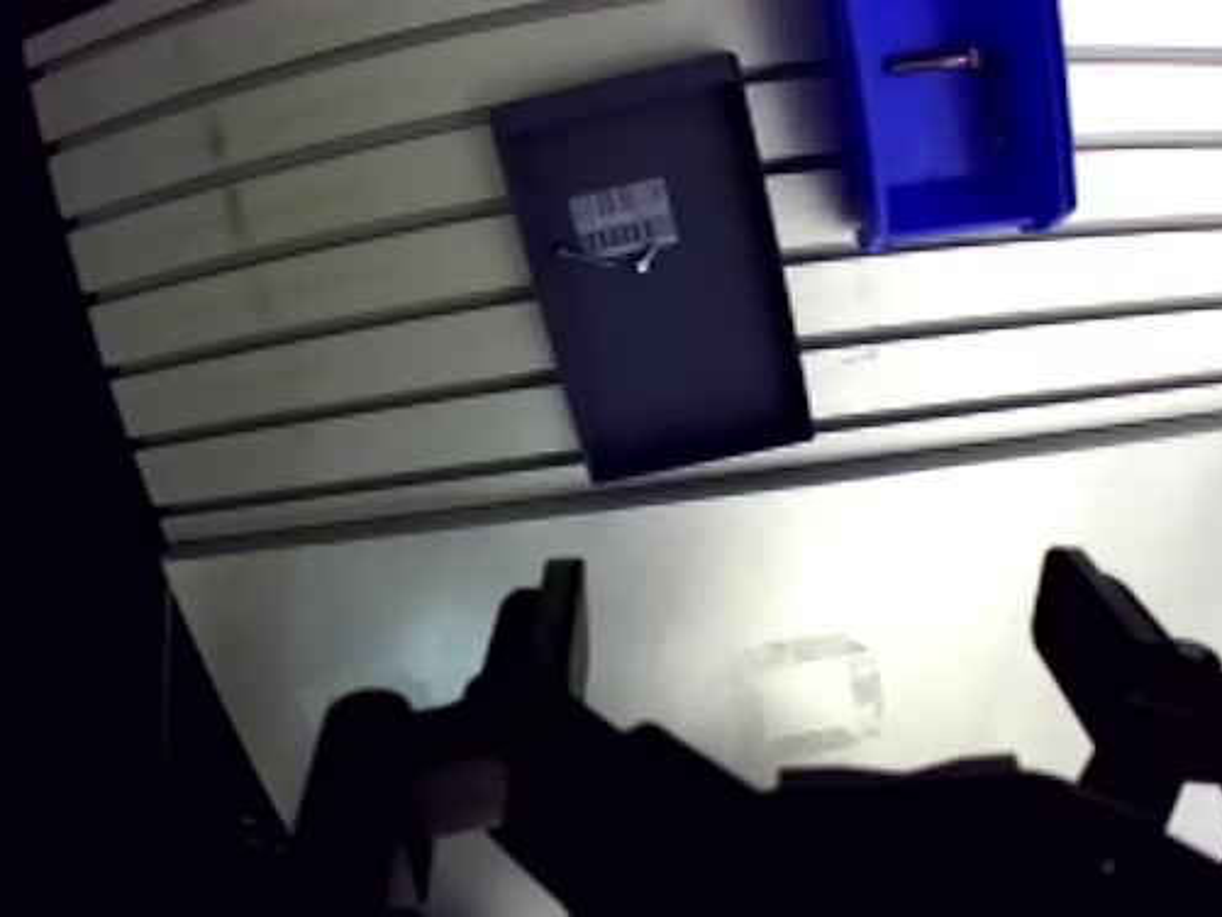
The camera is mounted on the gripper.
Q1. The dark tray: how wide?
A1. About 12.9cm

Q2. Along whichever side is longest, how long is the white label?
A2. About 5.1cm

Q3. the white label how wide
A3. About 3.6cm

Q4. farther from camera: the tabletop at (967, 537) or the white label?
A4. The tabletop

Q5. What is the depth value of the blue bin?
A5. About 44.8cm

